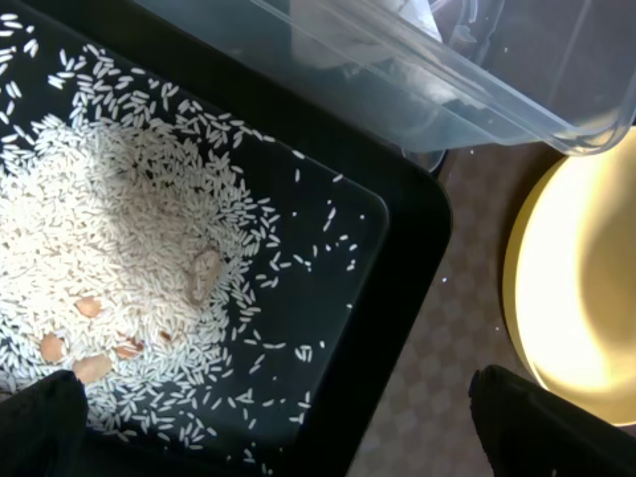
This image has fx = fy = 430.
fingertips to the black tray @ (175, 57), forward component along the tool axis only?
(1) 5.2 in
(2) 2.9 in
1
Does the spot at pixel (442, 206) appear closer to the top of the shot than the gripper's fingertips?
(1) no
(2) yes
2
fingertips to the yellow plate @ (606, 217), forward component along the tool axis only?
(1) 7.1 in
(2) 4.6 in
1
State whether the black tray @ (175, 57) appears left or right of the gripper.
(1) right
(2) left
2
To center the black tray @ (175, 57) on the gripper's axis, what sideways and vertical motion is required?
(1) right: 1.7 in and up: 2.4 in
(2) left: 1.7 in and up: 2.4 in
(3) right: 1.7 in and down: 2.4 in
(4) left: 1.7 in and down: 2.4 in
2
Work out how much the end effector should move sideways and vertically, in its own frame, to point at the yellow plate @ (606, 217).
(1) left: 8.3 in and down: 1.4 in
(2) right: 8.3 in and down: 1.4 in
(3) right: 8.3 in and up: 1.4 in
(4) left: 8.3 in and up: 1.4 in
2
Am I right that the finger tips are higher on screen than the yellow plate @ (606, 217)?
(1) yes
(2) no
2
